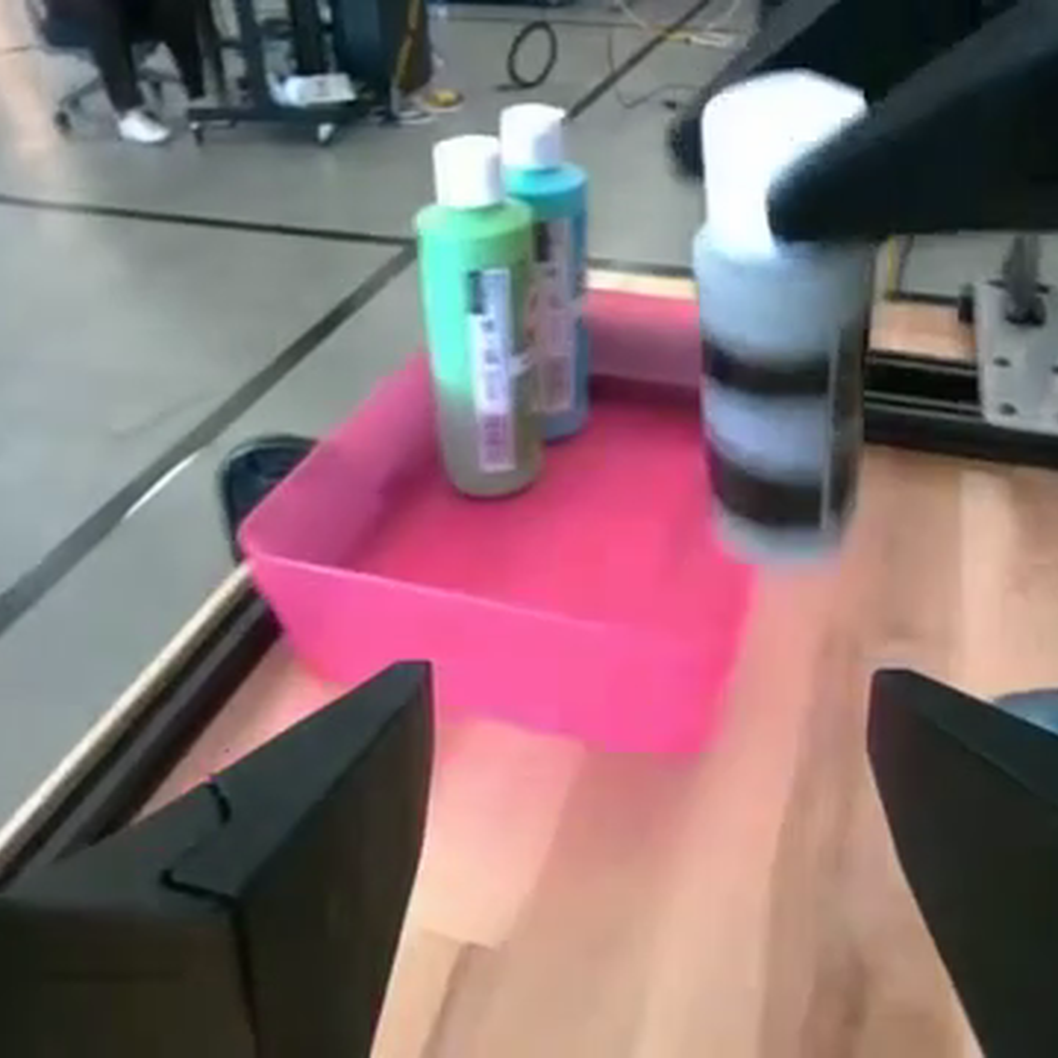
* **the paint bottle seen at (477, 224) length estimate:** 16.0 centimeters
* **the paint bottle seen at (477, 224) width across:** 4.4 centimeters
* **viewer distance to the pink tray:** 42.1 centimeters
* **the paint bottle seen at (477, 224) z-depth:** 39.5 centimeters
